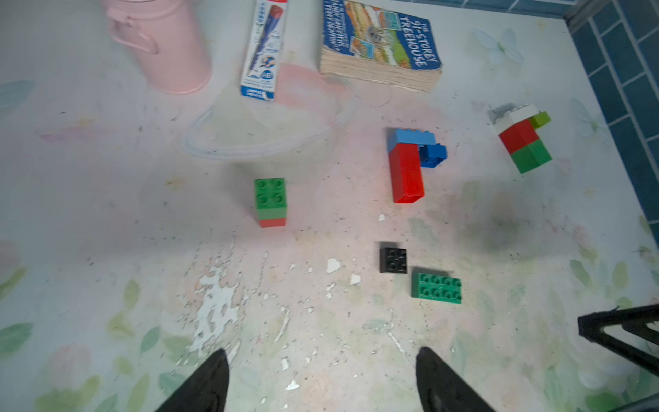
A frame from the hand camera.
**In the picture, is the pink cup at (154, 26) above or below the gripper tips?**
above

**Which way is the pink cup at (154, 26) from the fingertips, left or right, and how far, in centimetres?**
17.9cm to the left

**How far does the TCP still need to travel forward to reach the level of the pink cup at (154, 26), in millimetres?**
247mm

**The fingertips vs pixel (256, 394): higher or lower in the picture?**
higher

